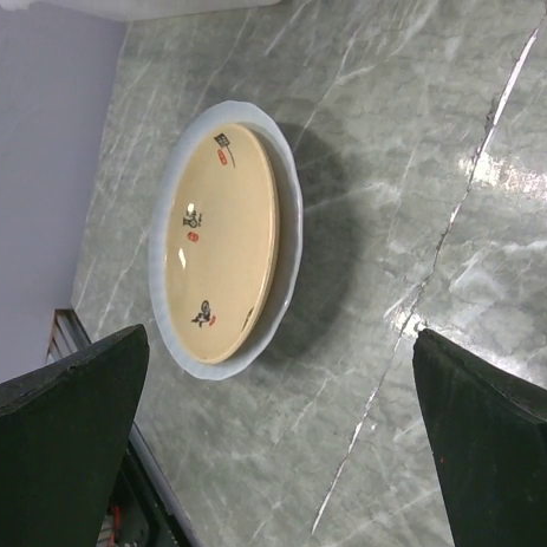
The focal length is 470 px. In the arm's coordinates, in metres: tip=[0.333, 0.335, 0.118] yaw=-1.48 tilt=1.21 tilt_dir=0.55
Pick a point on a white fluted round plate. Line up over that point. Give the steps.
White fluted round plate: pixel (243, 112)
Going straight down, the gripper lands at: (453, 338)
Offset right in the picture ~ -0.108 m
Offset up in the picture ~ 0.135 m
Picture right, in the arm's axes = (cos(yaw), sin(yaw)) = (cos(-1.48), sin(-1.48)) = (0.091, -0.996)
Picture up, in the arm's axes = (-sin(yaw), cos(yaw)) = (0.996, 0.091)
Move = offset right * picture right + offset up * picture up = -0.108 * (0.091, -0.996) + 0.135 * (0.996, 0.091) = (0.125, 0.120) m
New position = tip + move = (0.333, 0.335) + (0.125, 0.120) = (0.458, 0.455) m
Distance to move = sqrt(0.125**2 + 0.120**2) = 0.173 m
Lined up before the move (within 0.02 m)? 0.173 >= 0.02, so no
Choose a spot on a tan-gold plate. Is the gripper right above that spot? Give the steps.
Tan-gold plate: pixel (222, 233)
Going straight down, the gripper lands at: (453, 338)
Offset right in the picture ~ -0.153 m
Offset up in the picture ~ 0.070 m
Picture right, in the arm's axes = (cos(yaw), sin(yaw)) = (cos(-1.48), sin(-1.48)) = (0.091, -0.996)
Picture up, in the arm's axes = (-sin(yaw), cos(yaw)) = (0.996, 0.091)
Move = offset right * picture right + offset up * picture up = -0.153 * (0.091, -0.996) + 0.070 * (0.996, 0.091) = (0.056, 0.159) m
New position = tip + move = (0.333, 0.335) + (0.056, 0.159) = (0.389, 0.494) m
Distance to move = sqrt(0.056**2 + 0.159**2) = 0.169 m
Lined up (within 0.02 m)? 0.169 >= 0.02, so no
